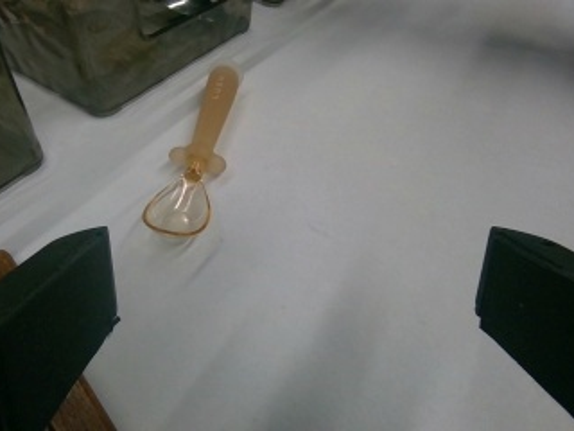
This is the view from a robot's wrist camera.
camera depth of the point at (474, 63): 31 cm
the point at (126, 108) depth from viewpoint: 21 cm
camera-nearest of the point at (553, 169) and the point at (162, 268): the point at (162, 268)
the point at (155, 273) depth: 15 cm
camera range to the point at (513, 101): 28 cm
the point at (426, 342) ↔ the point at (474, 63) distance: 25 cm
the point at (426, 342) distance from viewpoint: 15 cm
